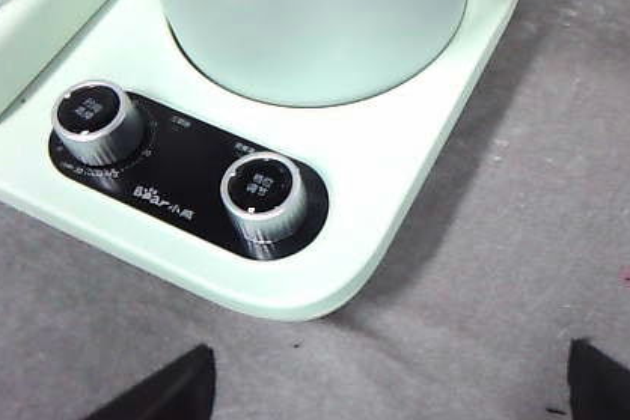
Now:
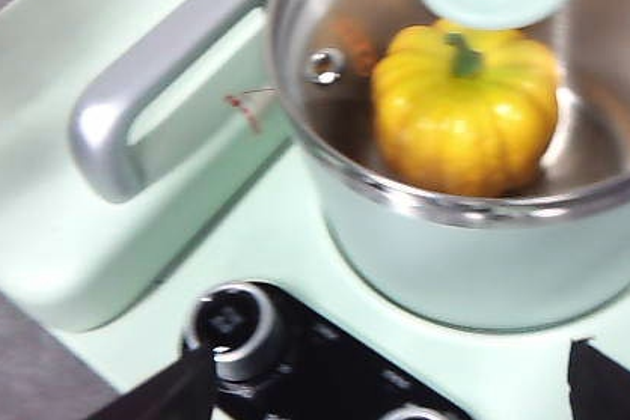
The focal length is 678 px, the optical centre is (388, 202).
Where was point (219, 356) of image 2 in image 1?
[84, 136]
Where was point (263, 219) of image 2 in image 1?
[114, 41]
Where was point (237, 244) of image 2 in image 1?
[93, 63]
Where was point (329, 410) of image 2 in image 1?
[190, 175]
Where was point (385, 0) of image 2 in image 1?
out of view
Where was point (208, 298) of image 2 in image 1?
[70, 95]
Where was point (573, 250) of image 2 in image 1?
[366, 3]
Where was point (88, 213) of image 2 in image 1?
out of view
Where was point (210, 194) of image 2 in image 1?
[61, 19]
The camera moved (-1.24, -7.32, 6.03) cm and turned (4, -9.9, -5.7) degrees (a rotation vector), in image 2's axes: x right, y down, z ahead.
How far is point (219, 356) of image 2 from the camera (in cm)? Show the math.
In image 1: (84, 136)
Lens distortion: small
With the camera's turn undone = (84, 136) rotated by (-4, 9.9, 5.7) degrees = (222, 164)
Shift in y = 164 − 356 = -192 px
Pixels from centre = 164 − 202 = -38 px
Depth = (focal length × move down − pixels from centre × move ahead) ÷ shift = (678 × (-7.32) − (-38) × 6.03) ÷ (-192) = (-4962.96 − (-229.14)) ÷ (-192) = -4733.82 ÷ (-192) = 24.7 cm
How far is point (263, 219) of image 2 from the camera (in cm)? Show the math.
In image 1: (114, 41)
Lens distortion: small
With the camera's turn undone = (114, 41) rotated by (-4, 9.9, 5.7) degrees = (259, 78)
Shift in y = 78 − 219 = -141 px
Pixels from centre = 78 − 202 = -124 px
Depth = (focal length × move down − pixels from centre × move ahead) ÷ shift = (678 × (-7.32) − (-124) × 6.03) ÷ (-141) = (-4962.96 − (-747.72)) ÷ (-141) = -4215.24 ÷ (-141) = 29.9 cm
